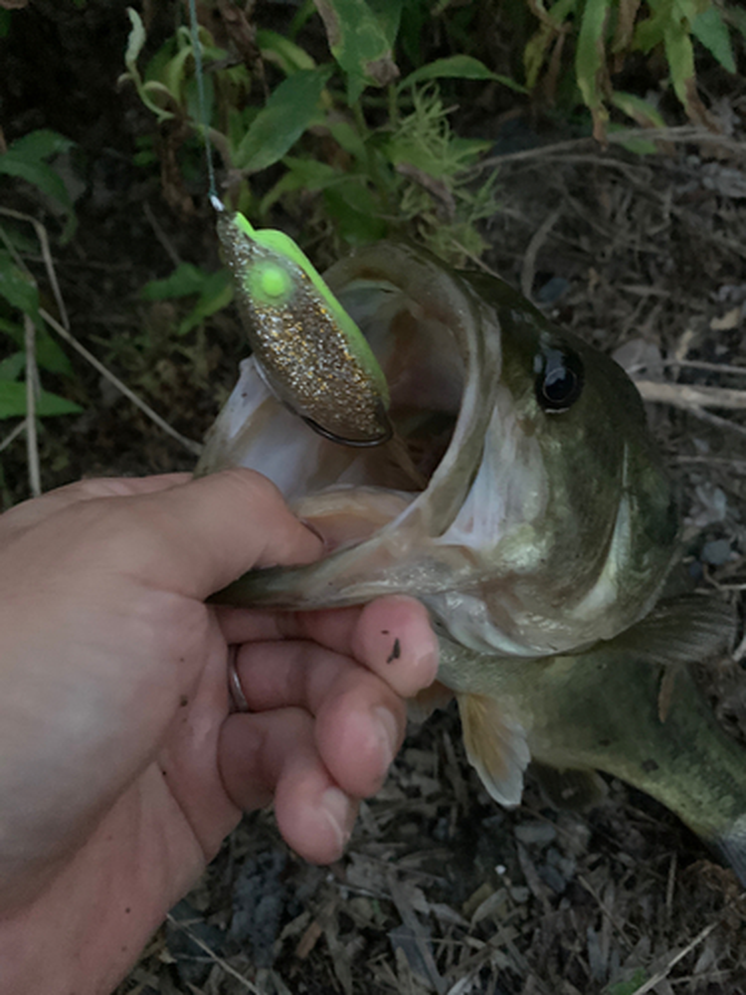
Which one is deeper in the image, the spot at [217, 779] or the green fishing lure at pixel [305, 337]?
The spot at [217, 779].
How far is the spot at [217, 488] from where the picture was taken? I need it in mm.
218 mm.
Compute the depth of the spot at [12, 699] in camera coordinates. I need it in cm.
20.3 cm.
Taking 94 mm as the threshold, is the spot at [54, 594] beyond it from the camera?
Yes.
